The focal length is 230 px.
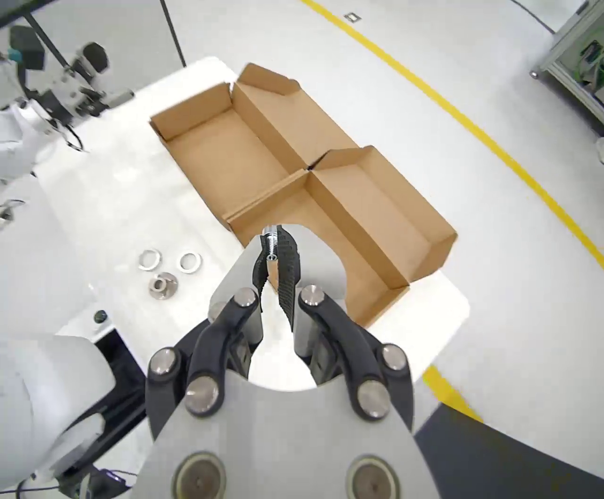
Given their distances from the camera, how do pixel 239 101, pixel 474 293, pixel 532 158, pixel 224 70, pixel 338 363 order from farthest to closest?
pixel 532 158
pixel 474 293
pixel 224 70
pixel 239 101
pixel 338 363

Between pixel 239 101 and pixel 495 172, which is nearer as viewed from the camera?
pixel 239 101

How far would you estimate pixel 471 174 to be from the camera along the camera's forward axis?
1507mm

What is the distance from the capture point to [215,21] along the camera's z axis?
71.55 inches

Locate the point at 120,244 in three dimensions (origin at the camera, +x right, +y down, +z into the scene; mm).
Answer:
(-372, 10, 487)

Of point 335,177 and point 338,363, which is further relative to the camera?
point 335,177

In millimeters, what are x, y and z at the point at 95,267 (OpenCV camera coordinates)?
(-413, 58, 467)

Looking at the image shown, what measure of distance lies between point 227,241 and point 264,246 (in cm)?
40.8

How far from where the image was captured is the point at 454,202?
144.0 cm

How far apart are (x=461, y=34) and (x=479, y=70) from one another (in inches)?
19.41

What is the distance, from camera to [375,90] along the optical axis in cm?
169.0

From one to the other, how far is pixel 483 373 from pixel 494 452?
0.611m

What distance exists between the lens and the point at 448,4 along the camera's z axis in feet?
6.898

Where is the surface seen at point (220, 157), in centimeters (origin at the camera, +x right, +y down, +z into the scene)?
(-17.8, -20.7, 56.6)

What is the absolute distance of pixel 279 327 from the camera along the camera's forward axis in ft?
1.512

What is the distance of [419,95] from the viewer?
169.6cm

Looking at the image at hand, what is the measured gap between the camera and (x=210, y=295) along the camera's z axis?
47.0 centimetres

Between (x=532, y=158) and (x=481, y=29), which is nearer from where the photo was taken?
(x=532, y=158)

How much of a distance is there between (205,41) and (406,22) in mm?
1856

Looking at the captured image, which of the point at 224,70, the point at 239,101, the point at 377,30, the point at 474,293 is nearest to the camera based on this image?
the point at 239,101

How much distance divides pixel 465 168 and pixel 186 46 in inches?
90.58

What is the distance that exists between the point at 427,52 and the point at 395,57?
1.146ft

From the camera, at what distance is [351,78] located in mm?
1712
